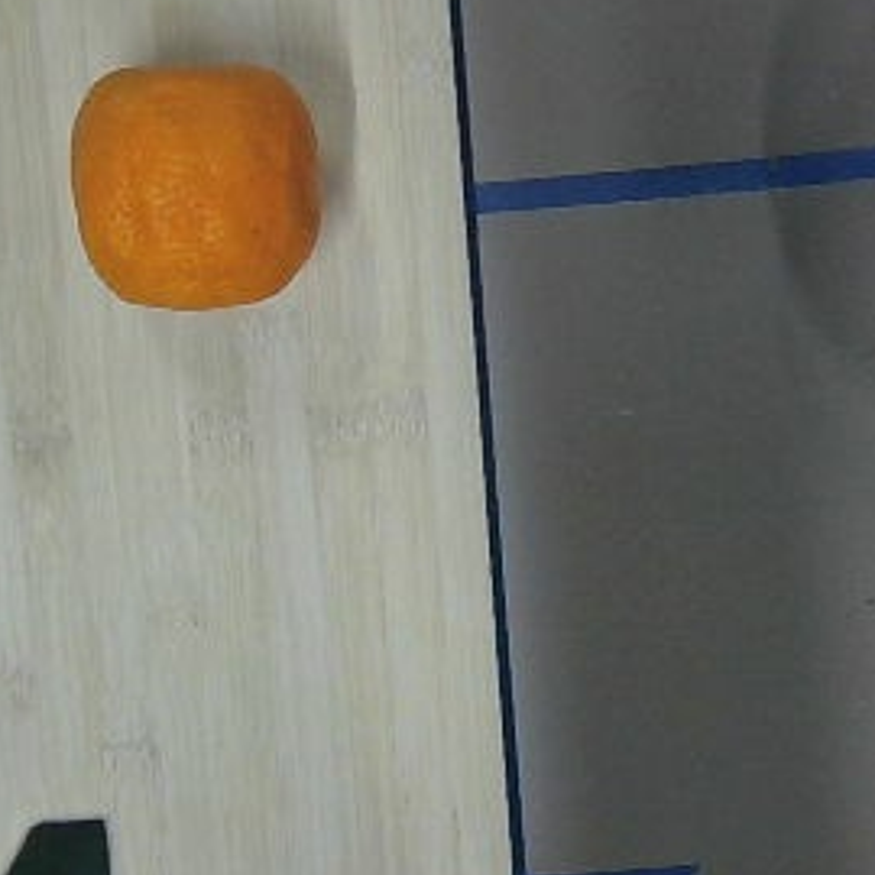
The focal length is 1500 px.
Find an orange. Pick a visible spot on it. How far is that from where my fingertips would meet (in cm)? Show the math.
Where the fingertips would meet: pixel (556, 856), depth ≈ 16.0 cm
Orange: pixel (196, 183), depth ≈ 40.2 cm
Ahead = object depth − fingertip depth = 40.2 − 16.0 = 24.2 cm
Right of the fingertips ≈ -7.8 cm
Down from the fingertips ≈ -9.3 cm
Distance = √(ahead² + right² + down²) = √(24.2² + (-7.8)² + (-9.3)²) = 27.1 cm
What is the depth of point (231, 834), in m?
0.501
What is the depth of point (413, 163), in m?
0.468
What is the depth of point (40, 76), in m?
0.463
